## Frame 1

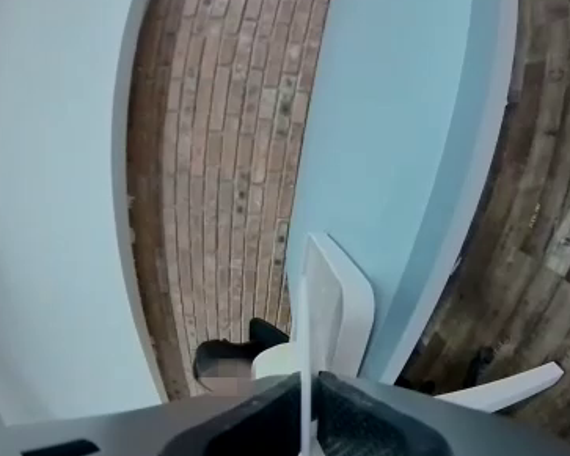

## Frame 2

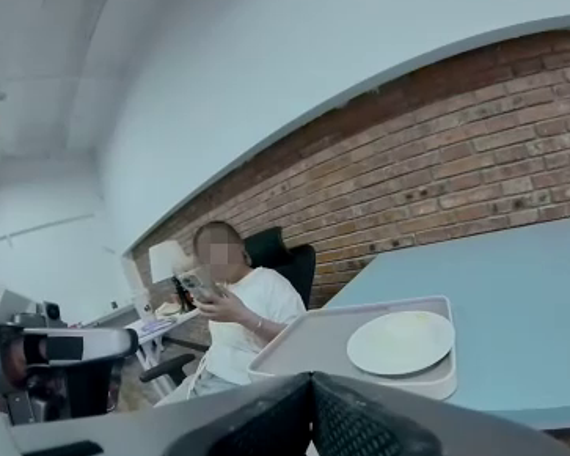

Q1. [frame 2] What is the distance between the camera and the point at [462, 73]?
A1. ~66.4 centimetres

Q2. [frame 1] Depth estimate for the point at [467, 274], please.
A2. ~82.3 centimetres

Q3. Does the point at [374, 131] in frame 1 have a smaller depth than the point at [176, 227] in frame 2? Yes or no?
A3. yes

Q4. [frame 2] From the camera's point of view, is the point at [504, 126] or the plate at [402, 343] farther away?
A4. the point at [504, 126]

